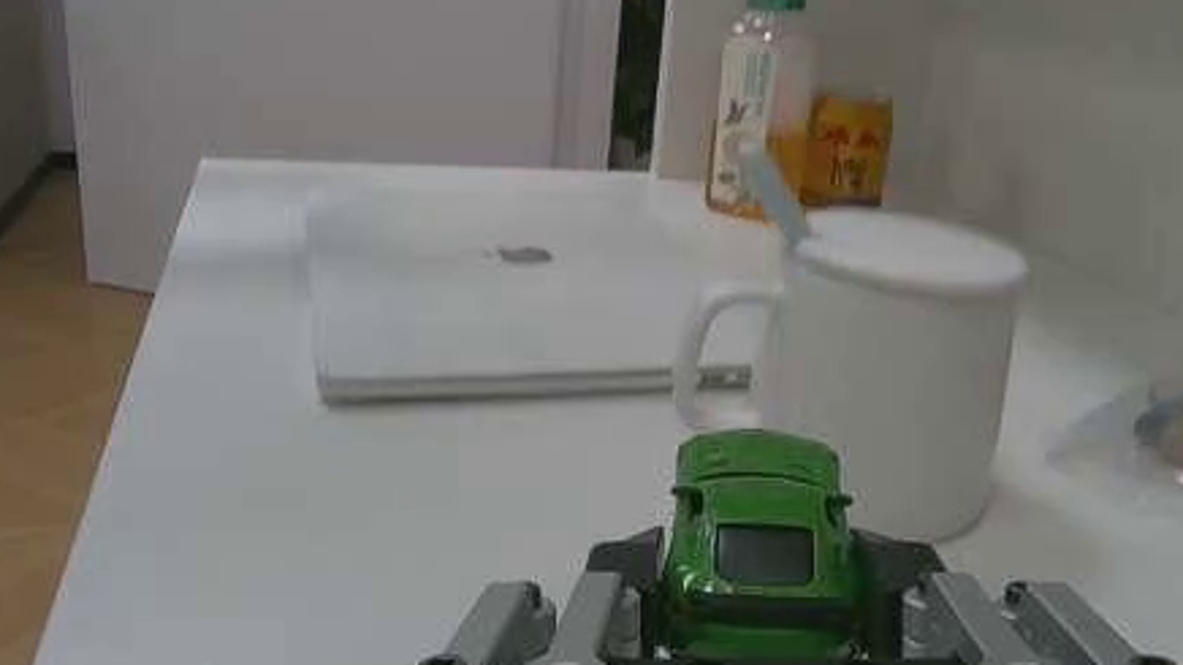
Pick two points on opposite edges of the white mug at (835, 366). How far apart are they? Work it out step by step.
True size: about 10.8 cm
Edge pixels: (683, 342), (1002, 393)
Apparent size = sqrt((1002 - 683)^2 + (393 - 342)^2) = 323 px
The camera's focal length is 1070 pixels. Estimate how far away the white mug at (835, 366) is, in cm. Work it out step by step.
Depth = focal length * true size / apparent size = 1070 * 10.8 / 323 = 35.8 cm
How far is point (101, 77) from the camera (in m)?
2.292
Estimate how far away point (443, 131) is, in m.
2.408
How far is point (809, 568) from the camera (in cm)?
18.4
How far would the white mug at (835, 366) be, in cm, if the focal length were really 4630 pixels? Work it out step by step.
Depth = focal length * true size / apparent size = 4630 * 10.8 / 323 = 154.8 cm
